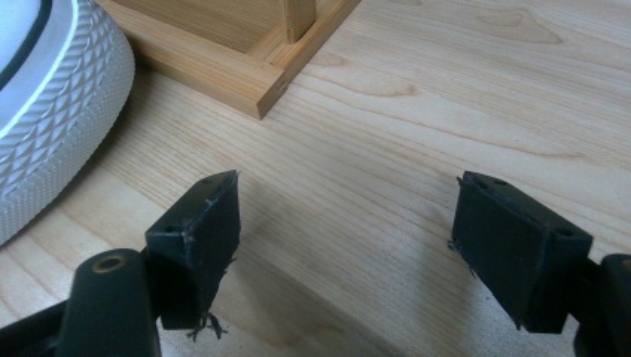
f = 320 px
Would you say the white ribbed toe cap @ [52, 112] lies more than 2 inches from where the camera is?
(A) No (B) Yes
(B)
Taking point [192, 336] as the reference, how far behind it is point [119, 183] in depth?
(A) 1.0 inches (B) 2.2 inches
(A)
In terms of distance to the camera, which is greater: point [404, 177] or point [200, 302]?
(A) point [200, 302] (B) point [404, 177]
(B)
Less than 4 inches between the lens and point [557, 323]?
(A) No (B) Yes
(B)
